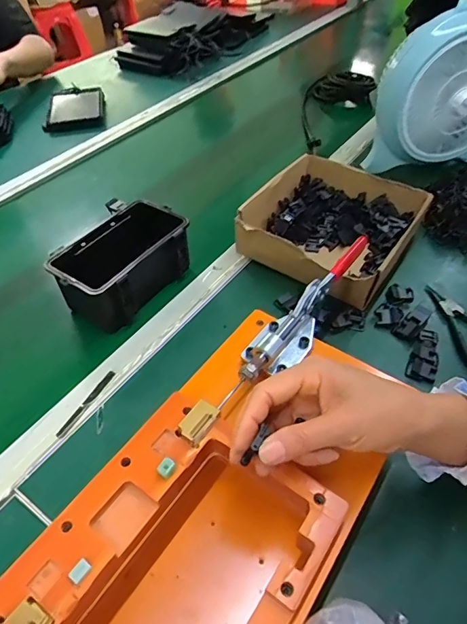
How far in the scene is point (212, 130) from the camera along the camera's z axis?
199.1 centimetres

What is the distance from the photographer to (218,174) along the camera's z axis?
7.438 ft

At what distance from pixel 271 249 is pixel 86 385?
0.281 m

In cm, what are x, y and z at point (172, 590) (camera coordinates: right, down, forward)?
(-4.9, 22.1, 35.2)

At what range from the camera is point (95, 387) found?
19.52 inches

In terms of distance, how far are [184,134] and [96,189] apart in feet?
1.557

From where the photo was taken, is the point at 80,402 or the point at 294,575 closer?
the point at 294,575

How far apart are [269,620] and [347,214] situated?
551 mm

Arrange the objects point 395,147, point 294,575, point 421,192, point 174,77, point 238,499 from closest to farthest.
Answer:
point 294,575, point 238,499, point 421,192, point 395,147, point 174,77

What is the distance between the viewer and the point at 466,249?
65.5 centimetres

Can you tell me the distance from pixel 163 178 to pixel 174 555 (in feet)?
6.691

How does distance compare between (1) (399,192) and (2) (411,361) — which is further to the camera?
(1) (399,192)

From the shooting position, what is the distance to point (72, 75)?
1.166 meters

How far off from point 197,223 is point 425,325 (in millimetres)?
2104

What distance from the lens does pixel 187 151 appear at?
2.108m

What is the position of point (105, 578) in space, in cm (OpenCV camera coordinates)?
(-8.3, 17.3, 28.7)

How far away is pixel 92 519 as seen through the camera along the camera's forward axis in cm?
30.7

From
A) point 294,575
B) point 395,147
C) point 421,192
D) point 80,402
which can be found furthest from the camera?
point 395,147

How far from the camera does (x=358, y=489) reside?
0.337m

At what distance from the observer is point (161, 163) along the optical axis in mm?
2118

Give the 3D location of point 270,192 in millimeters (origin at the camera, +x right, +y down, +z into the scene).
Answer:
(54, -176, 649)

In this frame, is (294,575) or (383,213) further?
(383,213)

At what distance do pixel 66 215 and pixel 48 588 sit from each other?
5.826 ft
